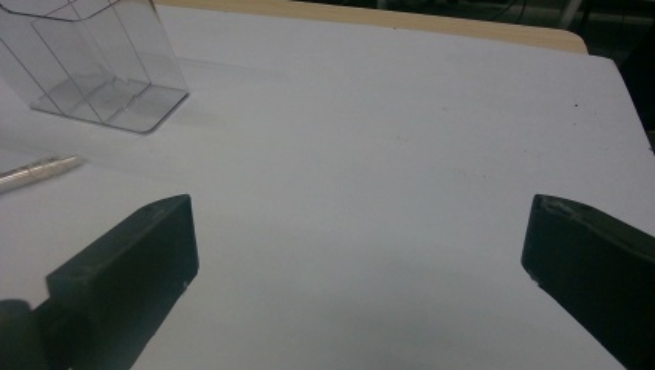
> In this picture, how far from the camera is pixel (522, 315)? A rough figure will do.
It's about 158 mm away.
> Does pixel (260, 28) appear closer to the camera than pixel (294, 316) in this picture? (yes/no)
No
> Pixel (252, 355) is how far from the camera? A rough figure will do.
152 mm or so.
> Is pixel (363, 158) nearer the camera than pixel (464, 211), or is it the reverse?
Should be pixel (464, 211).
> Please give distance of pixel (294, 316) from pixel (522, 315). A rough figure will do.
Estimated: 109 mm.
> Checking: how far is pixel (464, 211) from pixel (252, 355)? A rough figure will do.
138 mm
